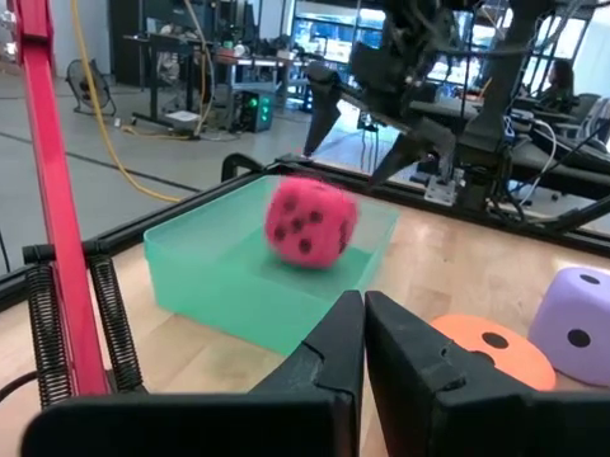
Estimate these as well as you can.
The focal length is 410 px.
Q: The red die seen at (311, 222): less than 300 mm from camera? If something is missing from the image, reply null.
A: No.
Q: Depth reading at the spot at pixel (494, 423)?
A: I'd estimate 41 mm.
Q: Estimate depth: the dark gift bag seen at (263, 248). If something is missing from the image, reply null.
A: null
